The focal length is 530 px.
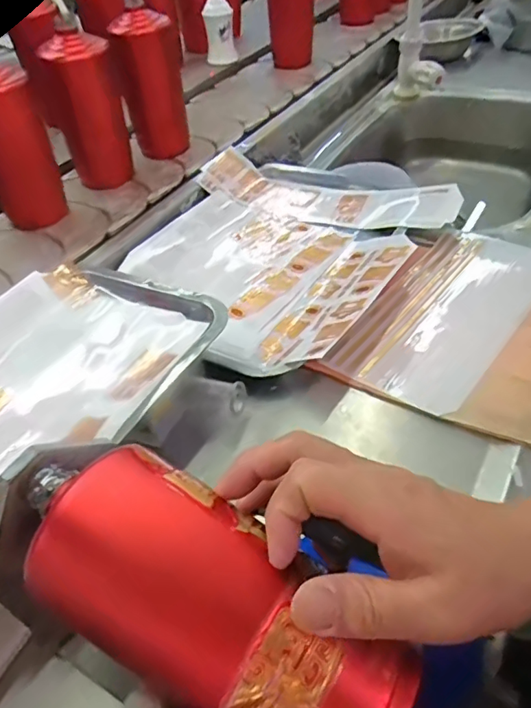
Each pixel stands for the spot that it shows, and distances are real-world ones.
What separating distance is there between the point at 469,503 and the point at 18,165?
609mm

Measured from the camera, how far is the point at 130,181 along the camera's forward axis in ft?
2.378

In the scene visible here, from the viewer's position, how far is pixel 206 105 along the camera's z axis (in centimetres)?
88.8

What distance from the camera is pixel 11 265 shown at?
0.605 metres

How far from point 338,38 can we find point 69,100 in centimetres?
67.8

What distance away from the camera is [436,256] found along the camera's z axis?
0.568m

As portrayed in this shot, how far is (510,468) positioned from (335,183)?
436 millimetres

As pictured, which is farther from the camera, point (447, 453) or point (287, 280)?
point (287, 280)

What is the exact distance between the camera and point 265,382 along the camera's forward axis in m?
0.467

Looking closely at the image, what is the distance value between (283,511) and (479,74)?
3.601 feet

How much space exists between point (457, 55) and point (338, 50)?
0.762 feet

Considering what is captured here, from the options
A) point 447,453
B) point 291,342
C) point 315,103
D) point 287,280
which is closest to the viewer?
point 447,453

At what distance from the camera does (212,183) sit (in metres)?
0.681

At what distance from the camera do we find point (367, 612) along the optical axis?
0.199 m

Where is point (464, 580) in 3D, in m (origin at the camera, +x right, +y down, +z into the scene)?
(0.075, 0.086, 0.201)

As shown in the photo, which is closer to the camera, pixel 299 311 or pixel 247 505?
pixel 247 505

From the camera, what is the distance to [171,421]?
418 mm

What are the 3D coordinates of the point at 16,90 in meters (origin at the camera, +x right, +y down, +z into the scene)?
(-0.271, -0.286, 0.577)

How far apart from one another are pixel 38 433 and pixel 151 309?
0.152 meters

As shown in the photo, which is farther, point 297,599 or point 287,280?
point 287,280

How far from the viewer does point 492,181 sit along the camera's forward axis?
0.869 metres

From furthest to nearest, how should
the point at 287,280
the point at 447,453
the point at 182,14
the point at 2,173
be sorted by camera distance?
the point at 182,14 → the point at 2,173 → the point at 287,280 → the point at 447,453

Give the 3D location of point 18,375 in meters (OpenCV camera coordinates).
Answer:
(-0.202, 0.018, 0.436)
